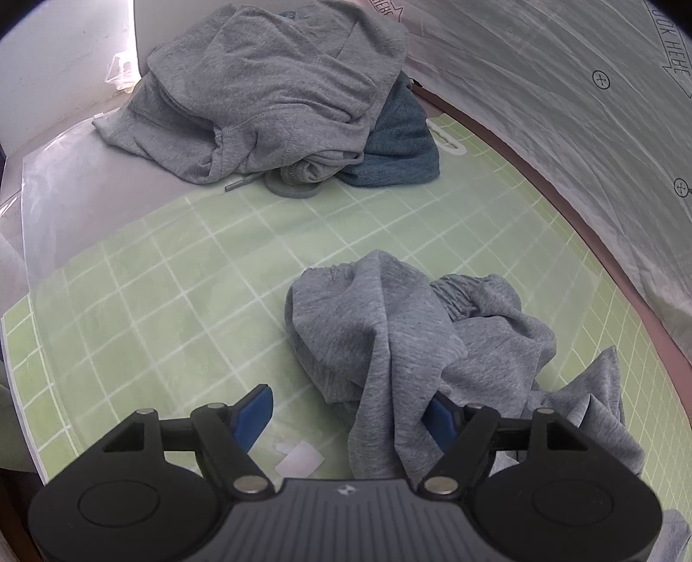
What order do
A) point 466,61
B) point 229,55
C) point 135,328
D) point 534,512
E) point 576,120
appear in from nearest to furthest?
1. point 534,512
2. point 135,328
3. point 229,55
4. point 576,120
5. point 466,61

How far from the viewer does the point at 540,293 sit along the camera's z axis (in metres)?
0.32

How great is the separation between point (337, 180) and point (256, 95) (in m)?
0.12

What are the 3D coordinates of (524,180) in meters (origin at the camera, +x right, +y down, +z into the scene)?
(0.284, -0.215, 0.424)

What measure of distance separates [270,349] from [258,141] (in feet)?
0.64

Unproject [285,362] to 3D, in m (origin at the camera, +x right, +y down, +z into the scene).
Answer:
(-0.043, 0.033, 0.224)

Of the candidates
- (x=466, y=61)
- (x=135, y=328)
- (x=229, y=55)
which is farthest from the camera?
(x=466, y=61)

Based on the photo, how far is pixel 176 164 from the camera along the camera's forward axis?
0.28m

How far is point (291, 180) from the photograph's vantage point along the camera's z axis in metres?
0.29

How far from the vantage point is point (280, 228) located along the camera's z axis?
0.899 ft

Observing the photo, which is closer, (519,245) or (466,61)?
(519,245)

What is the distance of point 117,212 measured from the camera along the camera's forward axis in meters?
0.24

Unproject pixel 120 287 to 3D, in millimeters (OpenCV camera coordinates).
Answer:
(-183, -23, 215)

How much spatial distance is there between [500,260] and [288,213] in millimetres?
228

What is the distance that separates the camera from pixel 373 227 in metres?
0.30

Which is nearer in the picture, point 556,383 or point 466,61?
point 556,383

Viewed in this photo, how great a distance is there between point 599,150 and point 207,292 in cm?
54.3

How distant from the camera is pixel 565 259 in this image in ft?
1.19

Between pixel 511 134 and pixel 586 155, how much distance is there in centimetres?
13.2

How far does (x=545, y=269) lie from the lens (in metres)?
0.34

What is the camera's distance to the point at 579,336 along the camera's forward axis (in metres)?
0.31

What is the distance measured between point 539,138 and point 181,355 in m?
0.56

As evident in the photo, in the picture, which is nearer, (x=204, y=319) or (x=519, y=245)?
(x=204, y=319)
